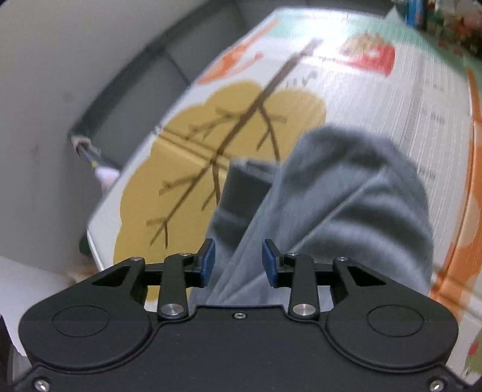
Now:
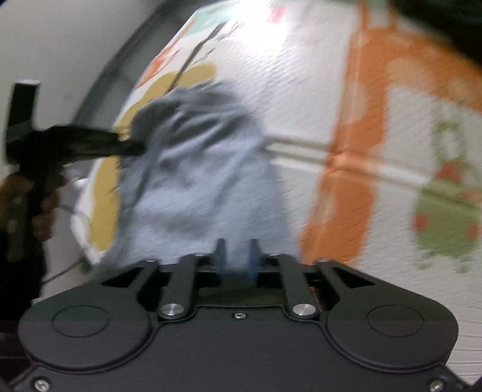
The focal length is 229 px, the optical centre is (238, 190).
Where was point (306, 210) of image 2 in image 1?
hidden
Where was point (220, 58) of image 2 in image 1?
[329, 92]
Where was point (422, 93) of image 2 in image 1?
out of view
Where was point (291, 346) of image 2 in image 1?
on the gripper
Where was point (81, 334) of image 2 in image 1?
on the gripper
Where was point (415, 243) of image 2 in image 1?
[465, 363]
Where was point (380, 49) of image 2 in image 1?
out of view
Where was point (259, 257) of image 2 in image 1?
on the gripper
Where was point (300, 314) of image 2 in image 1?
on the gripper
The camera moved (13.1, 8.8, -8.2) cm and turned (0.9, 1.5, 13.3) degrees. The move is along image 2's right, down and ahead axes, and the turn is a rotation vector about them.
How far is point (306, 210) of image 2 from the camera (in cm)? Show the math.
Same point in image 1: hidden, so can't triangulate
Depth by eye ~ 24.7 cm
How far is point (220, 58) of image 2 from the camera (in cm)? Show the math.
Same point in image 1: (329, 92)
Lens distortion: too large to triangulate
Depth by eye ~ 40.3 cm
